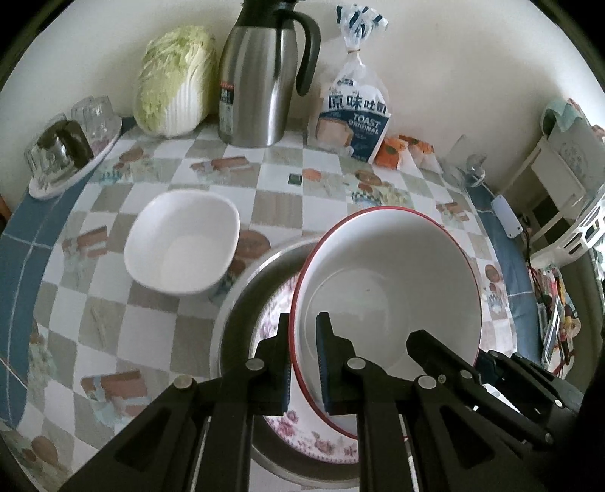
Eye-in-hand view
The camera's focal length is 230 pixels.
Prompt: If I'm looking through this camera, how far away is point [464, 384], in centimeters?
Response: Roughly 7.1 cm.

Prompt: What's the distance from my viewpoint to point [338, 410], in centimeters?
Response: 6.6 cm, roughly.

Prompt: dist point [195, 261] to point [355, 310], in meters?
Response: My estimate is 0.185 m.

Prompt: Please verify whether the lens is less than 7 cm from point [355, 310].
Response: nope

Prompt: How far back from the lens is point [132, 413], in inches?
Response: About 5.9 in.

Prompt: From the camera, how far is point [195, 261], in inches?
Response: Maybe 9.7 in.

